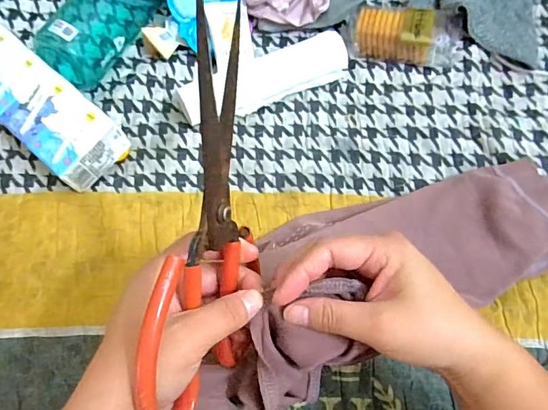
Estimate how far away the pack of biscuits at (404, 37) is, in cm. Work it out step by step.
Endpoints: (349, 25), (460, 37)
True span: about 12.6 cm
Apparent span = sqrt((460 - 349)^2 + (37 - 25)^2) = 112 px
Focal length: about 430 px
Distance from the camera = focal length * true span / apparent span = 430 * 12.6 / 112 = 48.4 cm
